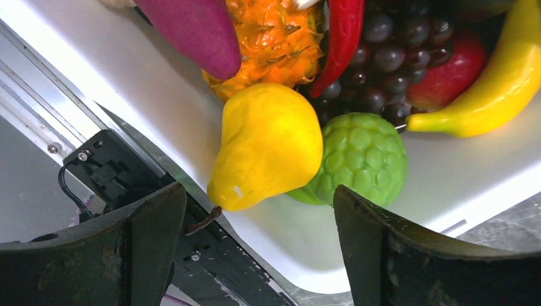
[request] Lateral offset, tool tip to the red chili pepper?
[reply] Right 0.050 m.
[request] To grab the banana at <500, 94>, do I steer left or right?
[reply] Right.
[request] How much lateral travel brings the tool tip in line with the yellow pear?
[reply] Right 0.005 m.
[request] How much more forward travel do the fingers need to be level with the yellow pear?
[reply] About 0.011 m.
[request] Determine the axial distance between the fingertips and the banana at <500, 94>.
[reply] About 0.078 m.
